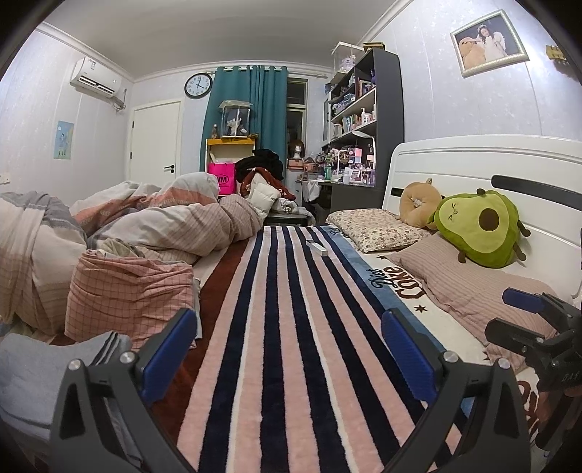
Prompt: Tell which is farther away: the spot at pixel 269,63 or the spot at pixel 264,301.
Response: spot at pixel 269,63

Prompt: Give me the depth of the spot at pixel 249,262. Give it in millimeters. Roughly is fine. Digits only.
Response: 803

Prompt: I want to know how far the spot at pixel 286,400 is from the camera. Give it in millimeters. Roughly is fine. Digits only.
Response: 267

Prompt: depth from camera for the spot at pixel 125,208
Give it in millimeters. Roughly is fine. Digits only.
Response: 576

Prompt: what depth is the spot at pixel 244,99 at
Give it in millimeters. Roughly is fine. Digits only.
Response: 2489

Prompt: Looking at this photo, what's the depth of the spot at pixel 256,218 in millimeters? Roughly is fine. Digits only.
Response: 1102

